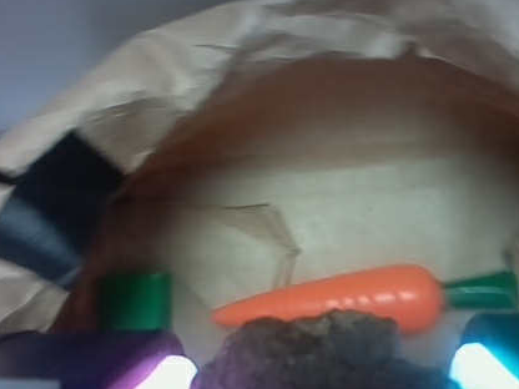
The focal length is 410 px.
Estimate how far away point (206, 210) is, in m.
0.201
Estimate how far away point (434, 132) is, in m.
0.188
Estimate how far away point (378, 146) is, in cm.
19.2
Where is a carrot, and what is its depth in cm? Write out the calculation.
Pixel: (404, 294)
Opposite edges: (242, 299), (515, 299)
Span in pixels = 515 - 242 = 273 px
True span: about 12.3 cm
Depth = focal length * true span / span in pixels = 410 * 12.3 / 273 = 18.5 cm
